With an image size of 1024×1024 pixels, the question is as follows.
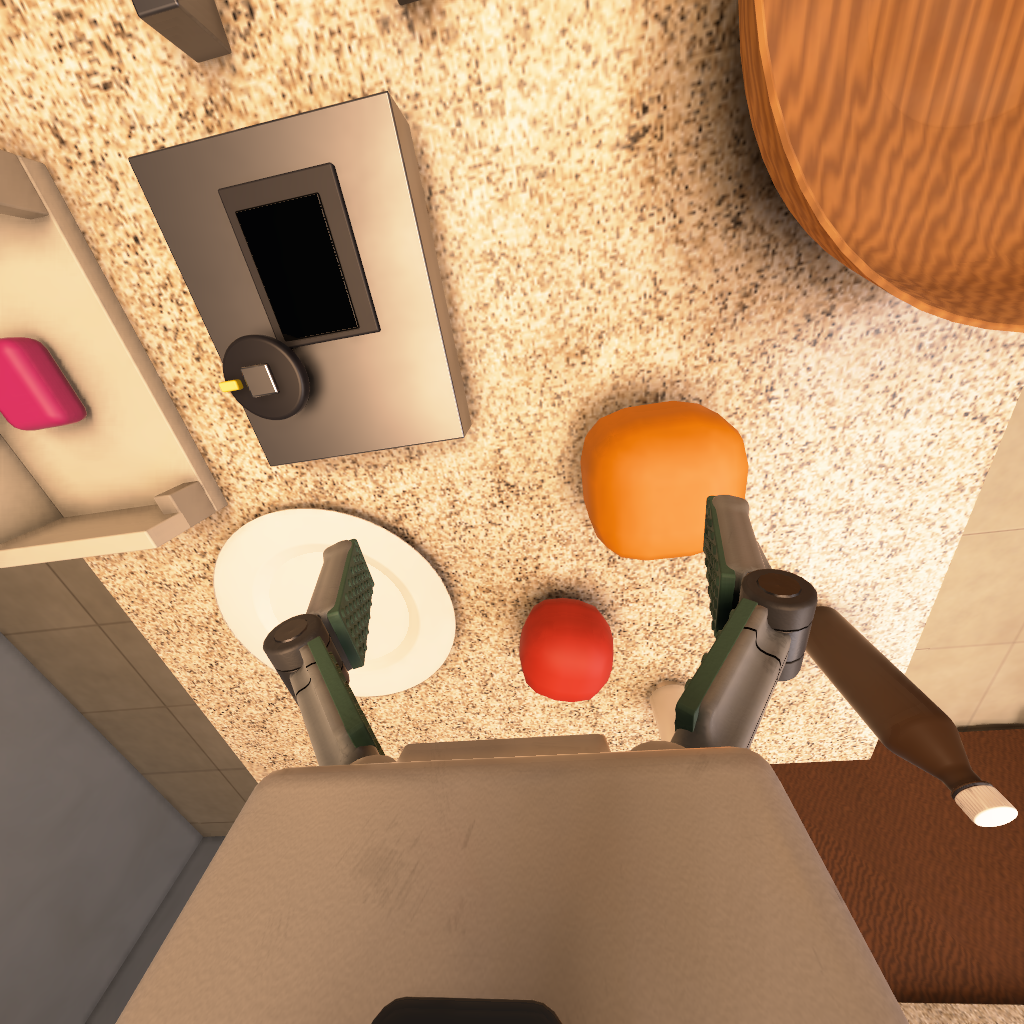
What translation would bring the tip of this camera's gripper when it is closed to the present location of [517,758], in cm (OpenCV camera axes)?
(-0.5, 2.3, -10.2)

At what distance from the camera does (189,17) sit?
25.1 cm

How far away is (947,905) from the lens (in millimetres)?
1398

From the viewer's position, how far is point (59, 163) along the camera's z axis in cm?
32.0

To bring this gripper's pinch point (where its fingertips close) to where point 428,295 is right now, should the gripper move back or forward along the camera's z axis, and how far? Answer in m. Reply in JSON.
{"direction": "forward", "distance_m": 0.149}

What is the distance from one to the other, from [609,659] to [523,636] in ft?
0.327

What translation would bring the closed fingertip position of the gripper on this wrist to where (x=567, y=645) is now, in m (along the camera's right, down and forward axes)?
(0.054, 0.131, 0.253)

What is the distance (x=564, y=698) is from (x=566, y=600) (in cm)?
10.8

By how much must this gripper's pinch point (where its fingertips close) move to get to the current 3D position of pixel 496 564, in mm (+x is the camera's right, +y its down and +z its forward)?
(-26, 53, 323)

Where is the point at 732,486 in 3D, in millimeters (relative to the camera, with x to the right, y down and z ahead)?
(167, -19, 289)

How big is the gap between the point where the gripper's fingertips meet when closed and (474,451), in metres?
0.274

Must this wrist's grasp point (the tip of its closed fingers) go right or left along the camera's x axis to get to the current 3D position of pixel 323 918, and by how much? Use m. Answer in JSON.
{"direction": "left", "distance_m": 0.027}

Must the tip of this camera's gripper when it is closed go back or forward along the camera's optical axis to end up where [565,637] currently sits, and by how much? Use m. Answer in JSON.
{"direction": "forward", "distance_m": 0.256}

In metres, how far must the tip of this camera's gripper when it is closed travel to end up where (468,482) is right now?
0.284

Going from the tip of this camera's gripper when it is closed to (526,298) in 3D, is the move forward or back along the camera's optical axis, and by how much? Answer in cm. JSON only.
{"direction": "forward", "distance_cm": 19.1}

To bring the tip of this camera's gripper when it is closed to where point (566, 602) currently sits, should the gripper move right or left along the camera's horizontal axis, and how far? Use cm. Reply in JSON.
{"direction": "right", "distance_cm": 5.9}

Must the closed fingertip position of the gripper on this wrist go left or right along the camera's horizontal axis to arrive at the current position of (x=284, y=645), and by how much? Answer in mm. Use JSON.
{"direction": "left", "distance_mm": 69}

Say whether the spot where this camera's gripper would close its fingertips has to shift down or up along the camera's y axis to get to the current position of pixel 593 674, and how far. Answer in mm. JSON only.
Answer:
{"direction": "down", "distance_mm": 163}

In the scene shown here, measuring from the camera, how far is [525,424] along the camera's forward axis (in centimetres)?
40.0

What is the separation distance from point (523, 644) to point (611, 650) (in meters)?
0.099
